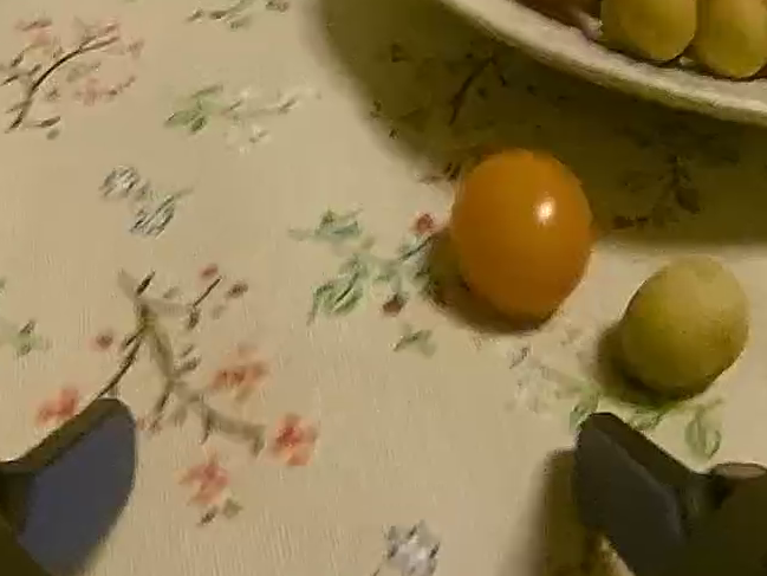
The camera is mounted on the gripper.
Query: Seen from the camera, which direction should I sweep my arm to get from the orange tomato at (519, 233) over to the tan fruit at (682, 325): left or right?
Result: right
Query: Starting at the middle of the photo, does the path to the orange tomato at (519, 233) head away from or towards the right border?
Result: towards
